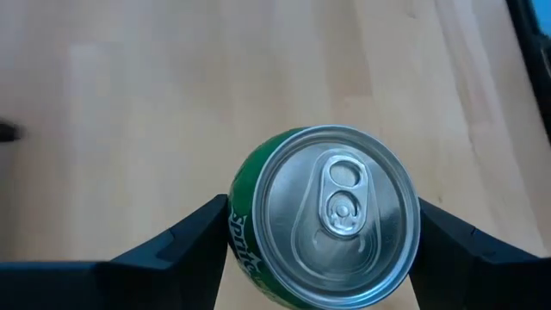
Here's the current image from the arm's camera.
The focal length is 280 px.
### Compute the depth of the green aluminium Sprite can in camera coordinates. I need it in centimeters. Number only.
8.0

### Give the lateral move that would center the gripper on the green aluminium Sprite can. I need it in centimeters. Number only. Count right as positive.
0.3

